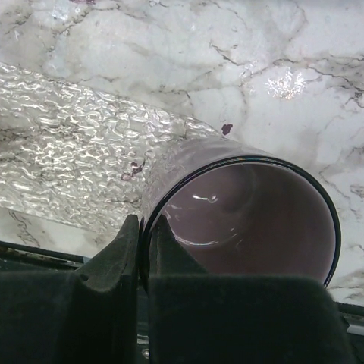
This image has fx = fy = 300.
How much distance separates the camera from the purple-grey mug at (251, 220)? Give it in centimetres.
around 20.7 centimetres
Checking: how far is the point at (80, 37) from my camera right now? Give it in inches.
around 8.3 inches
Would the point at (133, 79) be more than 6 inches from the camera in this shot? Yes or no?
yes
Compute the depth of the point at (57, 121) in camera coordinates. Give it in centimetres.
around 22.8 centimetres
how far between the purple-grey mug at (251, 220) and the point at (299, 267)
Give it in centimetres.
around 5.7 centimetres
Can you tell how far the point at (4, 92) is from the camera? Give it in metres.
around 0.218 metres
